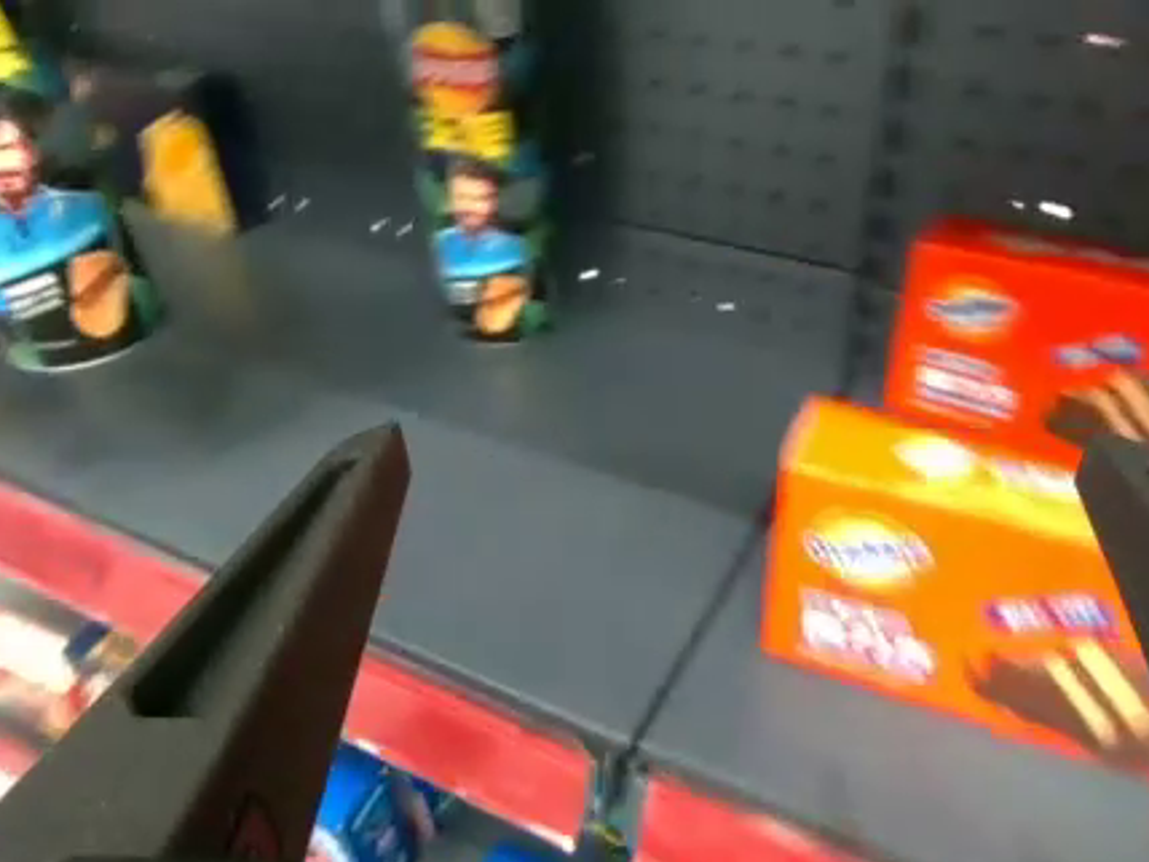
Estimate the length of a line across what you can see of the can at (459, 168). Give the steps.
Real size ≈ 6.6 cm
Opposite edges: (417, 177), (538, 153)
Size in pixels = √((538 − 417)² + (177 − 153)²) = 123 px
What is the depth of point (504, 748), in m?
0.337
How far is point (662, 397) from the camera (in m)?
0.483
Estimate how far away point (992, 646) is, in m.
0.307
